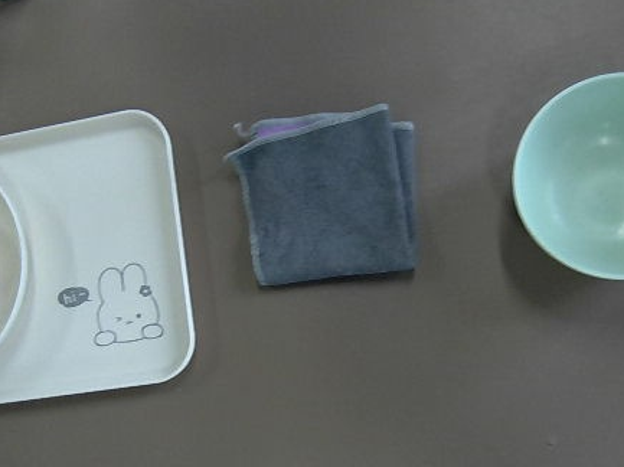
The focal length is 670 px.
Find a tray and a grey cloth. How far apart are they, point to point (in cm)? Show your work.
Tray: pixel (104, 322), depth ~ 54.1 cm
Grey cloth: pixel (329, 176), depth ~ 50.7 cm
Offset across the image ~ 21.4 cm
Depth offset = 54.1 - 50.7 = 3.4 cm
Total distance = sqrt(offset across the image**2 + depth offset**2) = sqrt(21.4**2 + 3.4**2) = 21.7 cm
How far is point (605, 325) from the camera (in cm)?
47.3
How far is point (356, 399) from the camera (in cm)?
50.3
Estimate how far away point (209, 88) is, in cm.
53.7
